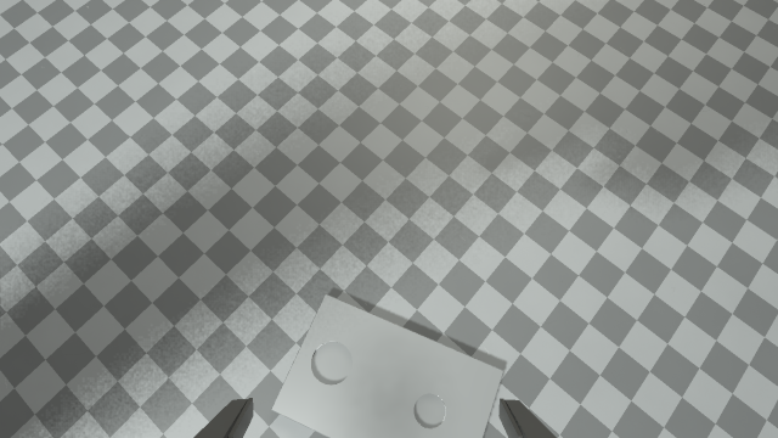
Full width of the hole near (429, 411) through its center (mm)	19
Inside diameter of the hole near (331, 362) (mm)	26
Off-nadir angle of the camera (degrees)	19
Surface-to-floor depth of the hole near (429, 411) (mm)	3
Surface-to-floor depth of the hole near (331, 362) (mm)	4
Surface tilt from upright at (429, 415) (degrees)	90
